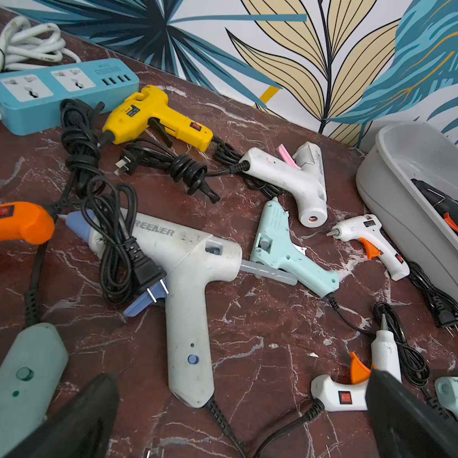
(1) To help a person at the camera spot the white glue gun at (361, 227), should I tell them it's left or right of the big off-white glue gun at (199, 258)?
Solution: right
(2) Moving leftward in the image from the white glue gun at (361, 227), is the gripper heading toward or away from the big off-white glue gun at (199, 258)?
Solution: toward
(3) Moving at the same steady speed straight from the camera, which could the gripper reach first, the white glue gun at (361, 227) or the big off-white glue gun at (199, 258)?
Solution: the big off-white glue gun
